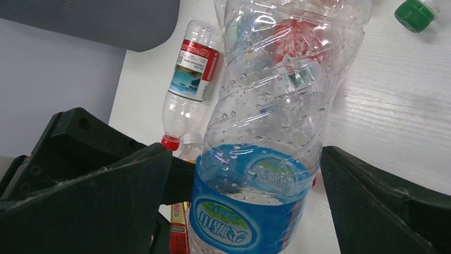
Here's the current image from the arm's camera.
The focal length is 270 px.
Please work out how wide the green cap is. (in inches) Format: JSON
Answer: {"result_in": 1.2}
